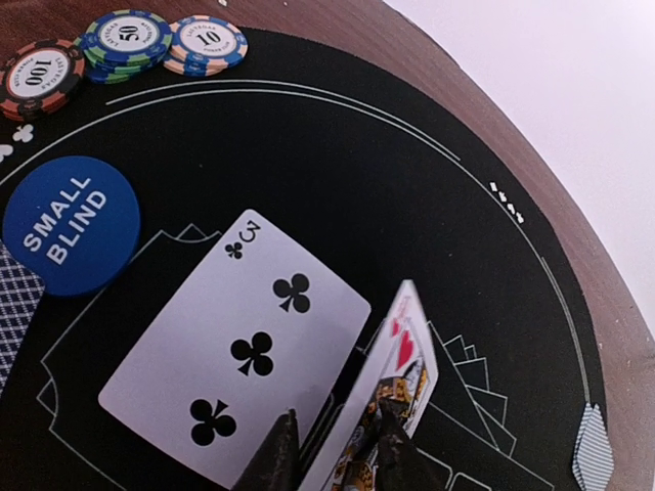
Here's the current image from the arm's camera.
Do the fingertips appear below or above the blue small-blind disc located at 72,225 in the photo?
Below
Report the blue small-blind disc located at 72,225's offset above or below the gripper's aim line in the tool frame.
5.7 cm up
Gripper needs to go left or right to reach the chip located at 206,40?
Left
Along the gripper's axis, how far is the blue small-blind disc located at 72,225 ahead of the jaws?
Approx. 1.9 cm
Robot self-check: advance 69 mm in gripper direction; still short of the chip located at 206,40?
Yes
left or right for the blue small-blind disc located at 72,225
Left
